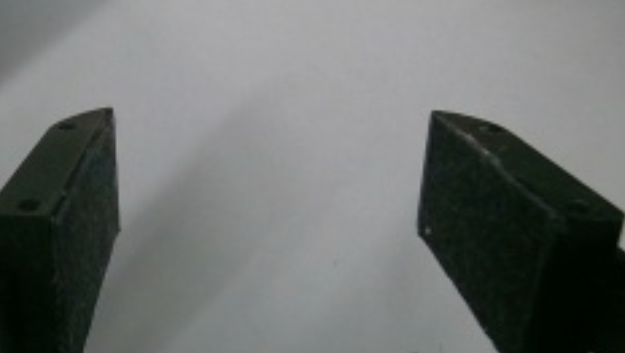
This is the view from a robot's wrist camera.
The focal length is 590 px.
- sensor-to-point at (x=49, y=122) distance: 13 cm
- sensor-to-point at (x=25, y=281) distance: 7 cm
- the point at (x=356, y=303) depth from viewpoint: 14 cm
- est. distance the point at (x=303, y=146) to the point at (x=356, y=214): 2 cm
